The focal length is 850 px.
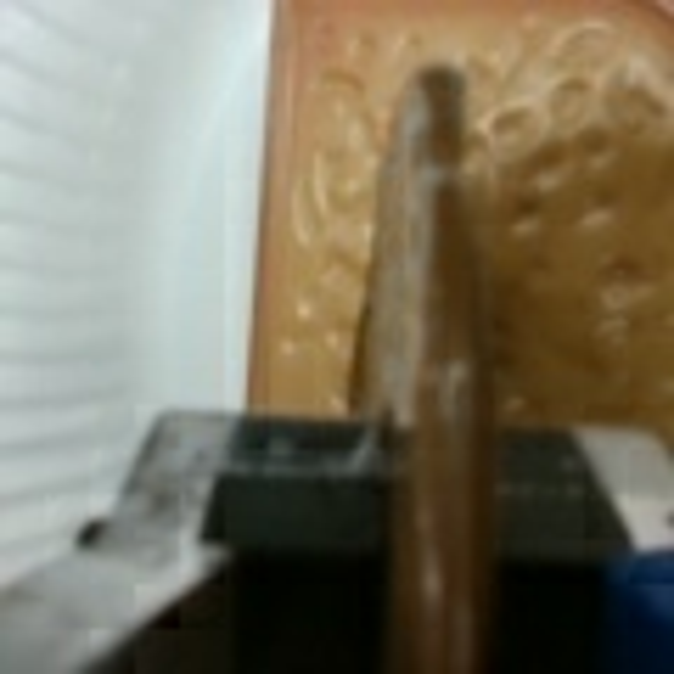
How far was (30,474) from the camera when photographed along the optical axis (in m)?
0.155

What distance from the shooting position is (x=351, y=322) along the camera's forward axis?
0.108 m

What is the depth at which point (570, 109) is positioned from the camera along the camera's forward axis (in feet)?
0.296

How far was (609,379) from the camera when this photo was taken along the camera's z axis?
0.293 ft

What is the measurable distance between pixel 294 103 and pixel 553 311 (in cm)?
4.4

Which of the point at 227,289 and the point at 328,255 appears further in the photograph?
the point at 227,289

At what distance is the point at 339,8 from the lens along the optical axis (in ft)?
0.339

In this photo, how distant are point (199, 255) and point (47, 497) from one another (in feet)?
0.173

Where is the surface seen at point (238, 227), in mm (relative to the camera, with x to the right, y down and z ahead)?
(-20, -22, 138)

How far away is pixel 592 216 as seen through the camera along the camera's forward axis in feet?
0.293

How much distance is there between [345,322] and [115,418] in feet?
0.208

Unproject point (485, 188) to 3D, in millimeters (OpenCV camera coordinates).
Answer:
(14, -20, 96)

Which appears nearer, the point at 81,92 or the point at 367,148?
the point at 367,148

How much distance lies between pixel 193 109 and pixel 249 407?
51 millimetres

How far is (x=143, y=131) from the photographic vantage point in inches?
5.45

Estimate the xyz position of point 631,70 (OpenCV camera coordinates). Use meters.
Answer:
(0.027, -0.030, 0.087)

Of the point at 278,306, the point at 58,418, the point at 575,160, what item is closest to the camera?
the point at 575,160

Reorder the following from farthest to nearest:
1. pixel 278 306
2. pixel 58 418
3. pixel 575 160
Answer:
pixel 58 418, pixel 278 306, pixel 575 160

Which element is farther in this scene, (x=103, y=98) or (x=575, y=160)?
(x=103, y=98)

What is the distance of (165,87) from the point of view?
0.135 meters

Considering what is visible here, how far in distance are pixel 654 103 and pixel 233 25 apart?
0.224 feet

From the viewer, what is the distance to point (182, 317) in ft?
0.487
